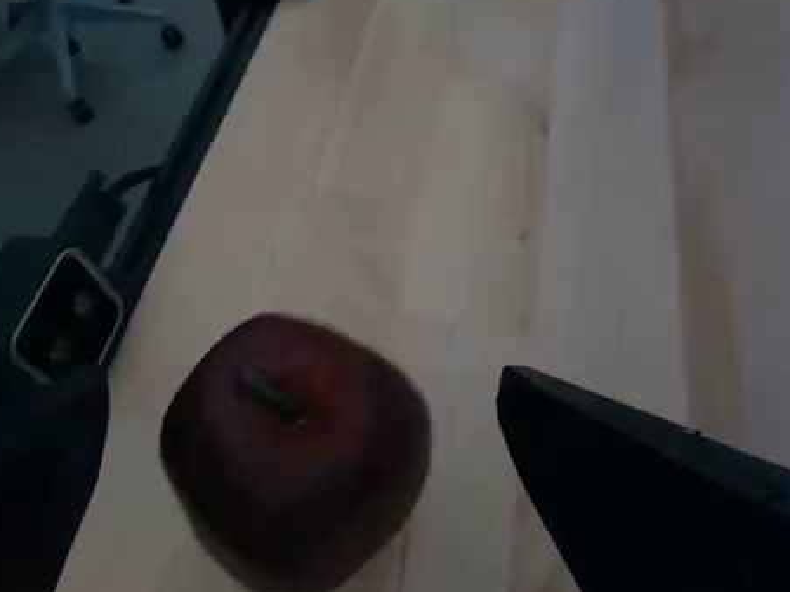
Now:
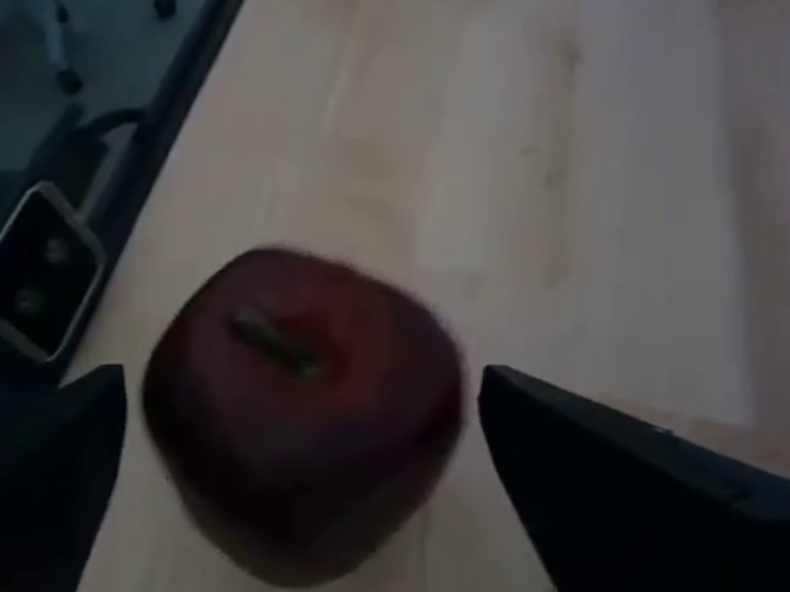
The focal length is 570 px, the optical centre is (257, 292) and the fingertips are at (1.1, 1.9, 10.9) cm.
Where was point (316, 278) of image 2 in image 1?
[308, 346]
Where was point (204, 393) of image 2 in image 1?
[214, 441]
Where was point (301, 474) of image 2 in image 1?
[292, 507]
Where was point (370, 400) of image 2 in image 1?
[350, 446]
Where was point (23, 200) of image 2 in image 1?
[56, 264]
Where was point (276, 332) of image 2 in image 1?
[274, 390]
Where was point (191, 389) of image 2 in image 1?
[204, 438]
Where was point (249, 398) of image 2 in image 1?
[251, 445]
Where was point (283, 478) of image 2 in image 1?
[278, 510]
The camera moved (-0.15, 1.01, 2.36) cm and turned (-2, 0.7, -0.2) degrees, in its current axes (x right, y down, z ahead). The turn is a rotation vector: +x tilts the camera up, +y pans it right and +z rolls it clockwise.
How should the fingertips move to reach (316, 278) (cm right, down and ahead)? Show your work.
In image 1: (308, 346)
Lens distortion: small
Without the rotation = (308, 346) rotated by (2, -0.7, 0.2) degrees = (301, 326)
Disparity in y = 326 − 278 = 48 px
Pixels from centre = 326 − 292 = 34 px
Depth = (focal length × move down − pixels from centre × move ahead) / disparity = (570 × 1.01 − 34 × 2.36) / 48 = (575.7 − 80.24) / 48 = 495.46 / 48 = 10.3 cm
Right of the camera = (x − centre x) × depth / focal length = (316 − 257) × 10.3 / 570 = 1.1 cm
Down from the camera = (y − centre y) × depth / focal length = (278 − 292) × 10.3 / 570 = -0.3 cm
From the fingertips = (right, down, depth) − fingertips = (1.1, -0.3, 10.3) − (1.1, 1.9, 10.9) = (0.0, -2.2, -0.6) cm
Would closing now pinch that exact spot? no
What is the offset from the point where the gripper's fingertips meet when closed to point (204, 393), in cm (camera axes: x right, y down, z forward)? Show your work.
In image 1: (214, 441)
Lens distortion: small
Without the rotation = (214, 441) rotated by (2, -0.7, 0.2) degrees = (207, 420)
Disparity in y = 420 − 393 = 27 px
Pixels from centre = 420 − 292 = 128 px
Depth = (focal length × move down − pixels from centre × move ahead) / disparity = (570 × 1.01 − 128 × 2.36) / 27 = (575.7 − 302.08) / 27 = 273.62 / 27 = 10.1 cm
Right of the camera = (x − centre x) × depth / focal length = (204 − 257) × 10.1 / 570 = -0.9 cm
Down from the camera = (y − centre y) × depth / focal length = (393 − 292) × 10.1 / 570 = 1.8 cm
From the fingertips = (right, down, depth) − fingertips = (-0.9, 1.8, 10.1) − (1.1, 1.9, 10.9) = (-2.0, -0.1, -0.8) cm
Would closing now pinch that exact spot? yes
